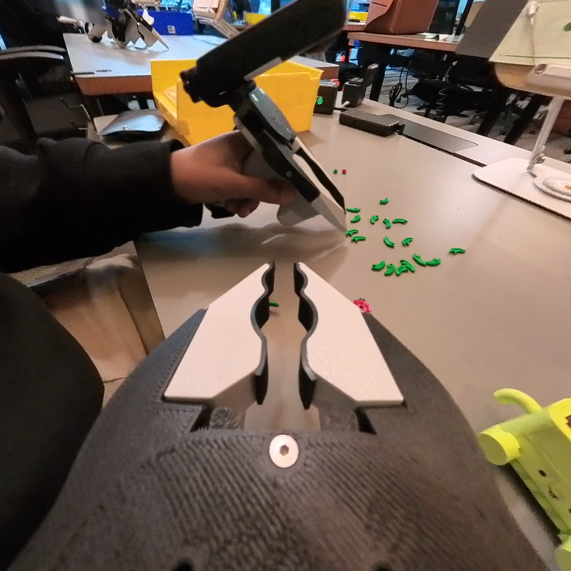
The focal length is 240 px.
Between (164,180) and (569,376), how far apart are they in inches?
14.63

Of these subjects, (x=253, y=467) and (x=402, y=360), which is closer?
(x=253, y=467)

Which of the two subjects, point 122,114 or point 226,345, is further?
point 122,114

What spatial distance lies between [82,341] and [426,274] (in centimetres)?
35.2

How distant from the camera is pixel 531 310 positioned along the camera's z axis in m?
0.226

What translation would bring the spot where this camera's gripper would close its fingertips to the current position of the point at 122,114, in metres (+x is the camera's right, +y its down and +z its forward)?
(-0.373, -0.378, 0.396)

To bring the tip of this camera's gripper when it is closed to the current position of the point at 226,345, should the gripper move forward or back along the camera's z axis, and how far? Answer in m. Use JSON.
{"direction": "back", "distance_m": 0.074}

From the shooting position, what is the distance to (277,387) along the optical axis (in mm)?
172

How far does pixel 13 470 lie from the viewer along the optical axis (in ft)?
0.376

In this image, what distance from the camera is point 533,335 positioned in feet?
0.682

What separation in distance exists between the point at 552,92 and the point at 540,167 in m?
0.174

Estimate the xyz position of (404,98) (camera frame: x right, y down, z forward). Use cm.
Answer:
(123.1, -192.9, 247.7)

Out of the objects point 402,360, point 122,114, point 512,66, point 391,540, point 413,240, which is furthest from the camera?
point 122,114

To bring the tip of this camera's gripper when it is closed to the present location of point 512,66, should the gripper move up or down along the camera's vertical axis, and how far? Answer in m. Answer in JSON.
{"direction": "up", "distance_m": 0.285}

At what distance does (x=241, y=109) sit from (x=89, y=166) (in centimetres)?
14.2

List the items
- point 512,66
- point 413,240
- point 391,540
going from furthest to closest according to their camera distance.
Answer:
point 512,66
point 413,240
point 391,540

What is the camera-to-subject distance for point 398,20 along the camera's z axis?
1.663 m

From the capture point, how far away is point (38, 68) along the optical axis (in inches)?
25.58

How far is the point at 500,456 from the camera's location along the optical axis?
0.132m

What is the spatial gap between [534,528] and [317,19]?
329 millimetres

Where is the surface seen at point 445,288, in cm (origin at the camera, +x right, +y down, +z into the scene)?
(16.1, 0.3, 24.0)

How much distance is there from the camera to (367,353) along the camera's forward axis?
0.077 metres

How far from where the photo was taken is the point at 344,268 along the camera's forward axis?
25.5 centimetres

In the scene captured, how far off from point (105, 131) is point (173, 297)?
0.434 meters

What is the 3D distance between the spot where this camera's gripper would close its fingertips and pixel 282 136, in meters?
0.124

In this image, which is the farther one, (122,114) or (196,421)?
(122,114)

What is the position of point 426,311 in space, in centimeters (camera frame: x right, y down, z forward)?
(13.0, 2.4, 22.1)
